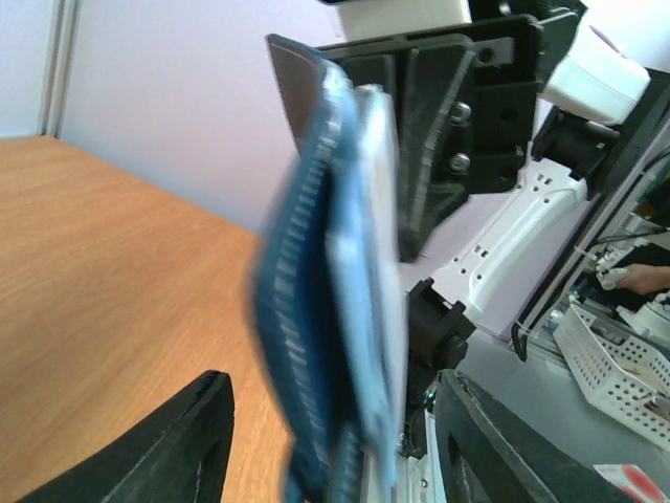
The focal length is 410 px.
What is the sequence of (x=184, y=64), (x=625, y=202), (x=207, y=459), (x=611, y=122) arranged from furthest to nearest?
1. (x=184, y=64)
2. (x=625, y=202)
3. (x=611, y=122)
4. (x=207, y=459)

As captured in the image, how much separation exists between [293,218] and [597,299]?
1524mm

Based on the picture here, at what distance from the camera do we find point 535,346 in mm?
833

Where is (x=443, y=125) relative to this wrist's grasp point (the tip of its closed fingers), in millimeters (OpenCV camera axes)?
(35, -73, 36)

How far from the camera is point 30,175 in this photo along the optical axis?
24.78 inches

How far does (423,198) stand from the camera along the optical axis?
4.68 inches

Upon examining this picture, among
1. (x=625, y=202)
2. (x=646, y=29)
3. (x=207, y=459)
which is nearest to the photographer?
(x=207, y=459)

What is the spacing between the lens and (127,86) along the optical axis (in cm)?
75.9

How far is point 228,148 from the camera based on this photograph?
30.04 inches

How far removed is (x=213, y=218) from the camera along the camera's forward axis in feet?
2.492

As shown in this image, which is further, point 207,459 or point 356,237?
point 207,459

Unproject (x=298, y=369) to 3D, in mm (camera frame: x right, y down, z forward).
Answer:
(-5, 19, 64)

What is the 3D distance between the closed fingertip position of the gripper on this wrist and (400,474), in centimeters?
37.8

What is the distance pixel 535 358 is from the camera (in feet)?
2.554

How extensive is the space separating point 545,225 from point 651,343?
102.7 cm

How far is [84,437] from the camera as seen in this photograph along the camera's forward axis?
322 millimetres

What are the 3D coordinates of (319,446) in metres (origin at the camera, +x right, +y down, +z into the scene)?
(-0.002, 0.038, 0.078)

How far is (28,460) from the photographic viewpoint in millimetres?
293

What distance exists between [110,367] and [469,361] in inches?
20.75

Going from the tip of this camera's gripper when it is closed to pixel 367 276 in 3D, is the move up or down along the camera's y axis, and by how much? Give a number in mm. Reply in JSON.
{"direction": "up", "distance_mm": 29}

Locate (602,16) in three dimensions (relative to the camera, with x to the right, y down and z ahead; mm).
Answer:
(401, -344, 602)

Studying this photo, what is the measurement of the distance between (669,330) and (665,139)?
786mm

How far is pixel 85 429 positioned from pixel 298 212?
0.361 metres

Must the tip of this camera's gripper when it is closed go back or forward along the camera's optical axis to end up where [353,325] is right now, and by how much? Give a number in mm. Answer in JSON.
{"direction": "back", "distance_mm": 27}

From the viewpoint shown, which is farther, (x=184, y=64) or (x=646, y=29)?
(x=184, y=64)

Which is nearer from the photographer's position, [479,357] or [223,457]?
[223,457]

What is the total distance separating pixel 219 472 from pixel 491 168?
151mm
